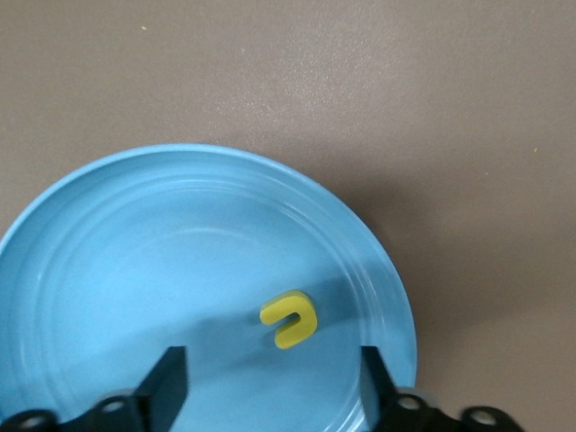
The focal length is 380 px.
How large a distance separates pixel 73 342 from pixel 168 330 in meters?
0.05

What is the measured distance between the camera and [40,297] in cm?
17.8

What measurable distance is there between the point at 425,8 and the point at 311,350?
16.6 centimetres

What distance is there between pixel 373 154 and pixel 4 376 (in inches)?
7.85

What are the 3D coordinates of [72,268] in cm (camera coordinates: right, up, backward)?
(-10.1, -2.4, -17.8)

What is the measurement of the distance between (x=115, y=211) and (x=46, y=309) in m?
0.06

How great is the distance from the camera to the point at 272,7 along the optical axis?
165 mm

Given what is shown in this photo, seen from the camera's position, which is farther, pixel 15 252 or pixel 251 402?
pixel 251 402

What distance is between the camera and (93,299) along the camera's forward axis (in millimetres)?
183

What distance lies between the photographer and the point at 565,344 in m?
0.19

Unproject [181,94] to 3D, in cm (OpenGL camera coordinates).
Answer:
(-4.9, 5.5, -17.3)

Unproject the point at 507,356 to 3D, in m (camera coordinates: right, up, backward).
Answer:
(0.113, -0.072, -0.190)

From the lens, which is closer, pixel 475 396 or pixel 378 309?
pixel 378 309

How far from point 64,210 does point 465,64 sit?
0.19 m

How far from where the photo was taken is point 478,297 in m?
0.18

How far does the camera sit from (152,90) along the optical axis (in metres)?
0.17

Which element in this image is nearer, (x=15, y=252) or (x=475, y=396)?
(x=15, y=252)

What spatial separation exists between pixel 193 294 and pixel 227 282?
0.058 feet

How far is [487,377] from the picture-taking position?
192mm

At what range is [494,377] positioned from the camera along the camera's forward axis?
19.2 cm

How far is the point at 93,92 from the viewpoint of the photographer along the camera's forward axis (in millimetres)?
174
